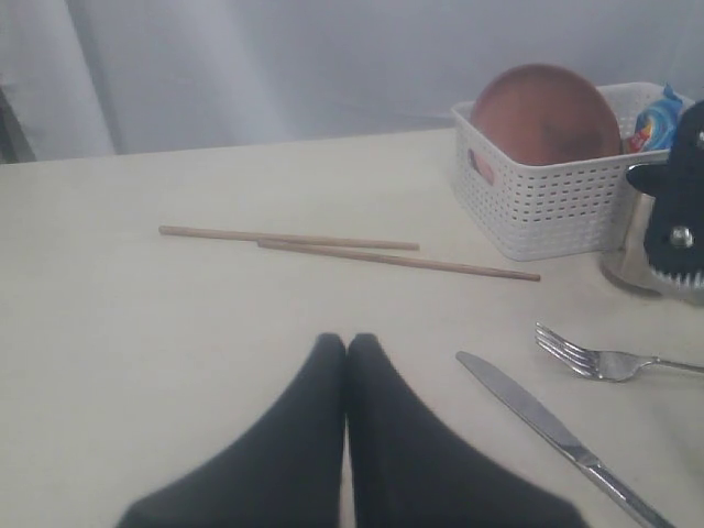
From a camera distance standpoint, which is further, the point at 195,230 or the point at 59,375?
the point at 195,230

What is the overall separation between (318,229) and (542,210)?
19.9 centimetres

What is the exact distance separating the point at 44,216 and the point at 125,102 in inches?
8.78

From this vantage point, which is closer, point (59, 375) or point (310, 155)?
point (59, 375)

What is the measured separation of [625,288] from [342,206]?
26.2cm

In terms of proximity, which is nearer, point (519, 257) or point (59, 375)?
point (59, 375)

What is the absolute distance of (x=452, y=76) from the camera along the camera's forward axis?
2.415ft

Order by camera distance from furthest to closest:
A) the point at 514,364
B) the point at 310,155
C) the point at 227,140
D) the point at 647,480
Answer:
the point at 227,140
the point at 310,155
the point at 514,364
the point at 647,480

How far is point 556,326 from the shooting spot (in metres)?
0.387

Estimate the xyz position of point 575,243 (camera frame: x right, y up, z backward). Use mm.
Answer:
(191, -3, -461)

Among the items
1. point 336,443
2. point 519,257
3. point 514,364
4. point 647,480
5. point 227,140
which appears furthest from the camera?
point 227,140

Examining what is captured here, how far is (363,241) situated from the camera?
0.488 m

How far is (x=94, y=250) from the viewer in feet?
1.616

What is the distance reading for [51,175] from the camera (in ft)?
2.064

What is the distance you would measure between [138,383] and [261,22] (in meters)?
0.483

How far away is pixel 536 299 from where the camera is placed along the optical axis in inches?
16.26

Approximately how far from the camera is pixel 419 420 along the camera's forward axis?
7.9cm

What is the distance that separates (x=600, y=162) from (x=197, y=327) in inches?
12.89

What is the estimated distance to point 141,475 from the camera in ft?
0.980

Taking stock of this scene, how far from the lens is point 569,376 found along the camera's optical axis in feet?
1.140

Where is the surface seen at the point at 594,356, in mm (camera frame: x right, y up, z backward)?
(161, -77, -360)

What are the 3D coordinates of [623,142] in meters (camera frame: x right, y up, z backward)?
(0.249, 0.089, -0.498)

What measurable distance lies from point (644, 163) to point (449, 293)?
0.590 ft
